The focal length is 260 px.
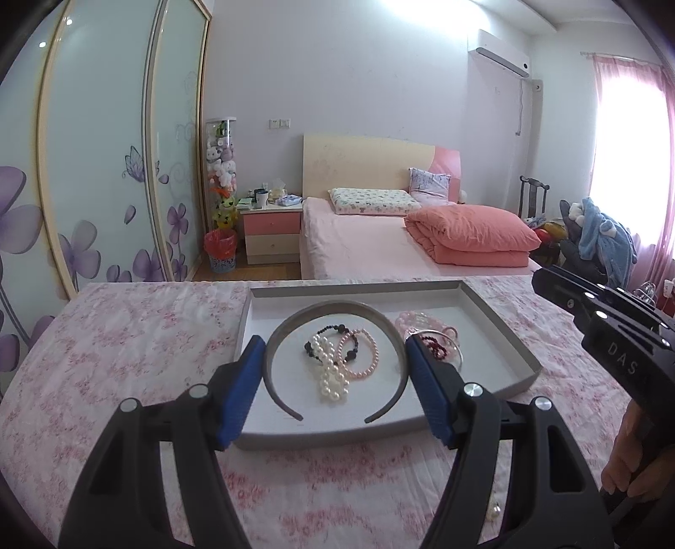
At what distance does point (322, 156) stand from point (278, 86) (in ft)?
2.375

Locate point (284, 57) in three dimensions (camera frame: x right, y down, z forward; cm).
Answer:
(-42.3, -175.9, 150.6)

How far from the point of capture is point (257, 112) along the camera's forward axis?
1715 millimetres

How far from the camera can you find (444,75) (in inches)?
67.96

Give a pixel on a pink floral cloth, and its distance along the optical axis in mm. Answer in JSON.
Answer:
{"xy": [126, 338], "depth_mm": 255}

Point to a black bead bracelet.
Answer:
(325, 338)

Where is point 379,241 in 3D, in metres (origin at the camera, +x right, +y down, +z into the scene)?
(0.234, -0.183, 1.383)

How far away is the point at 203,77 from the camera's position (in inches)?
56.54

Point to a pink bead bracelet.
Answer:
[363, 354]

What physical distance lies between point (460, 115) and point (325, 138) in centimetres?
136.3

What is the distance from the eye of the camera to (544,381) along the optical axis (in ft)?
0.745

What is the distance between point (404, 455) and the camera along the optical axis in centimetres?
17.5

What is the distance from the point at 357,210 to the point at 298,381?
161.0 centimetres

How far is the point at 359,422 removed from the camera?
20.4cm

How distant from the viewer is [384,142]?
6.404 ft

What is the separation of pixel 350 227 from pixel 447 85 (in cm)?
178.6

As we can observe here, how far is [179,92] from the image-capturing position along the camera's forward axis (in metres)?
1.185

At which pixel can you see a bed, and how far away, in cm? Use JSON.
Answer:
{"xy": [379, 245], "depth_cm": 133.4}

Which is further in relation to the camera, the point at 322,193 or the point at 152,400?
the point at 322,193

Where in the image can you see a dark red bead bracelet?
(434,344)

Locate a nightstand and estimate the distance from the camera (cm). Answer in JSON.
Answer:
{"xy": [272, 230], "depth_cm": 186.4}

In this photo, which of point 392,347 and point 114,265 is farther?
point 114,265

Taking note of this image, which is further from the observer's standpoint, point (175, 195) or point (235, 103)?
point (235, 103)
